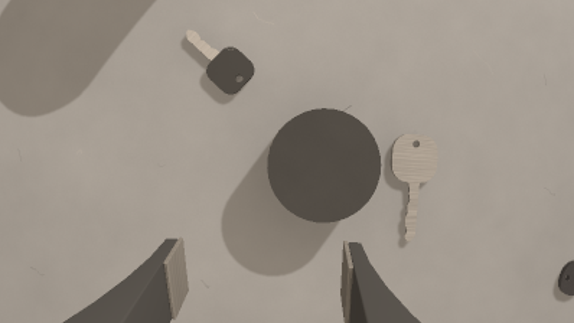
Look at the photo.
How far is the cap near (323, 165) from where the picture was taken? ~205 mm
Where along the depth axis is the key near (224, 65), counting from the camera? ~219 mm
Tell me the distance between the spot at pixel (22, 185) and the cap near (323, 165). ~172 mm
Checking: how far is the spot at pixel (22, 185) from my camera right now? ~222 mm
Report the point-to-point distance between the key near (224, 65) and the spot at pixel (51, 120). ~103 mm
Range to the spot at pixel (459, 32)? ~227 mm
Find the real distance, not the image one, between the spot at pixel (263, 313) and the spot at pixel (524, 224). ~164 mm
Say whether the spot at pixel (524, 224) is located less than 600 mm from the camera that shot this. yes
